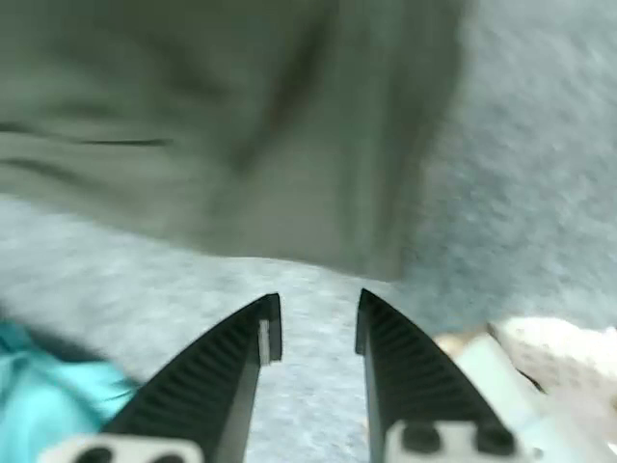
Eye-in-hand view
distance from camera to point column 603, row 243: 0.17 m
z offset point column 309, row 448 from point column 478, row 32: 0.05 m
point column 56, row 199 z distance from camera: 0.16 m
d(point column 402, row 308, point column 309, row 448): 0.08 m
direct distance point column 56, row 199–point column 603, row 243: 0.21 m
